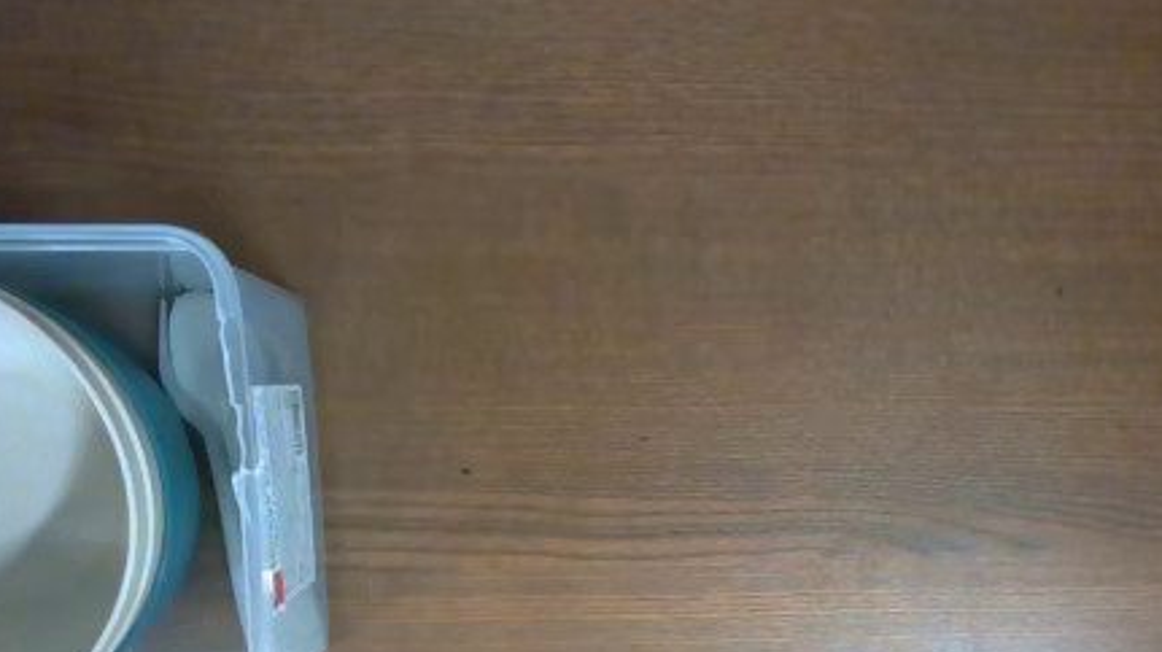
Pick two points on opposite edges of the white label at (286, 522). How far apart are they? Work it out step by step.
Real size ~ 7.8 cm
Edges: (278, 387), (291, 597)
Size in the image = sqrt((291 - 278)**2 + (597 - 387)**2) = 210 px
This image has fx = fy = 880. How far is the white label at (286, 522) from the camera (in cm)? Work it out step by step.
Distance = focal length * real size / size in the image = 880 * 7.8 / 210 = 32.7 cm
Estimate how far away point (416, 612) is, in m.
0.390
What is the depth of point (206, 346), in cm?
36.8
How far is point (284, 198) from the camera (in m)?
0.369
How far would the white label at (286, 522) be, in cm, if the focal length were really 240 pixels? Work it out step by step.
Distance = focal length * real size / size in the image = 240 * 7.8 / 210 = 8.9 cm
